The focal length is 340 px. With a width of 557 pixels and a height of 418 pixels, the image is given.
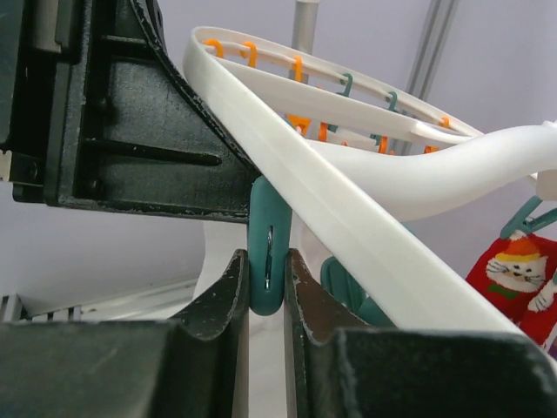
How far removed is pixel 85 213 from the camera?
520 millimetres

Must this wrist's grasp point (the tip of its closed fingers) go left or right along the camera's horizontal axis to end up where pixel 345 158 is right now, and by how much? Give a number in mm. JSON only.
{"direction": "right", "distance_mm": 29}

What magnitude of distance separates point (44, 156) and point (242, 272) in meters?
0.077

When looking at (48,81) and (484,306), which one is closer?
(484,306)

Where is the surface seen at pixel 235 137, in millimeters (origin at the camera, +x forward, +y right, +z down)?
(124, -16, -27)

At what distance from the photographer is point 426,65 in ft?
2.227

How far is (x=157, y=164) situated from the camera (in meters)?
0.126

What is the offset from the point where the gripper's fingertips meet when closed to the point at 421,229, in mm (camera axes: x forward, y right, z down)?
(526, 288, 15)

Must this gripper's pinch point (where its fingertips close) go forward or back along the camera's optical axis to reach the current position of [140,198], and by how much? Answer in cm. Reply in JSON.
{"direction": "back", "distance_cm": 2.4}

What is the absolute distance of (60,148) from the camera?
0.111 metres

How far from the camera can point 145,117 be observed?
125mm

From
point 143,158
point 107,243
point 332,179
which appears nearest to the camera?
point 332,179

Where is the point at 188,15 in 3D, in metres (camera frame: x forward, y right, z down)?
(0.470, -0.125, -0.274)

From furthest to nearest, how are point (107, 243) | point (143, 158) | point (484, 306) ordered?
point (107, 243), point (143, 158), point (484, 306)

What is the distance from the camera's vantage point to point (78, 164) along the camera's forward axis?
112mm

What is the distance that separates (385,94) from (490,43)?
56.7 centimetres

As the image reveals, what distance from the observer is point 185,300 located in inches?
23.50

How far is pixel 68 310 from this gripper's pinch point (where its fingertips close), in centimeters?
56.3

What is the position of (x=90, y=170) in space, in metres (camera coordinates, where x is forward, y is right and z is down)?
(0.118, -0.065, -0.015)

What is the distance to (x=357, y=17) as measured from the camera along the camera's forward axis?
23.03 inches

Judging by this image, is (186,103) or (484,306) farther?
(186,103)

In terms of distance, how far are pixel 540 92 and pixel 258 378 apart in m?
0.824

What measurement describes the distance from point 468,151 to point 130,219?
0.522 meters

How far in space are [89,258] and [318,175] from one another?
1.873ft

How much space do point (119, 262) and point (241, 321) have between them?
0.579 m

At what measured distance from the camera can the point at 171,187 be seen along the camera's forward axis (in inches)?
5.00
